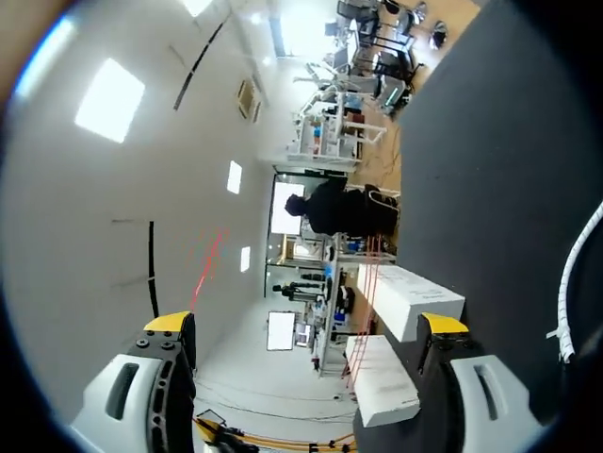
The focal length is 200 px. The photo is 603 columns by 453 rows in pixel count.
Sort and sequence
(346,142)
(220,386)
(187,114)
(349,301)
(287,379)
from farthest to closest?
(346,142) → (349,301) → (287,379) → (220,386) → (187,114)

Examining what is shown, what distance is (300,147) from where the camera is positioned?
4.39 metres

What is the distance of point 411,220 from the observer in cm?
44.3

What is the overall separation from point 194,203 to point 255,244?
3212 mm

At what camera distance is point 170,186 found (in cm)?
184.7

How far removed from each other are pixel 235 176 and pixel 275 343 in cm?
307.5

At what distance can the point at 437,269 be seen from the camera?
0.31 meters

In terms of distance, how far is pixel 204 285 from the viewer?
2869 mm

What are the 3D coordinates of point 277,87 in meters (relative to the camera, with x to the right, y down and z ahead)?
(-0.819, -4.069, 4.526)

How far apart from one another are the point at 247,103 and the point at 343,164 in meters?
2.76

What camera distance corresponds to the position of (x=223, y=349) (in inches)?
122.24

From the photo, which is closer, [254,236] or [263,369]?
[263,369]

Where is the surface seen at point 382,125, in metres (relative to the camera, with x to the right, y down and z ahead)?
(1.253, -1.714, 2.752)

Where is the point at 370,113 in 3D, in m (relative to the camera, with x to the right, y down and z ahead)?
(1.341, -2.438, 3.467)

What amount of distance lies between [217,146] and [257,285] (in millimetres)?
4480

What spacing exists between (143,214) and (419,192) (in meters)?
2.15

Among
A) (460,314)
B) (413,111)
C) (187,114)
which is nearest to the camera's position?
(460,314)

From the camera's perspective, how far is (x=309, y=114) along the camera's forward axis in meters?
2.41

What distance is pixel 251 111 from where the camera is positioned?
3700 mm

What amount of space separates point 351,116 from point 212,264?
4339 millimetres

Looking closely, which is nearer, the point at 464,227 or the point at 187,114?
the point at 464,227

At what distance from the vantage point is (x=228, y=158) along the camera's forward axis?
10.674 ft

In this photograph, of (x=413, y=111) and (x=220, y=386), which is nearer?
(x=413, y=111)
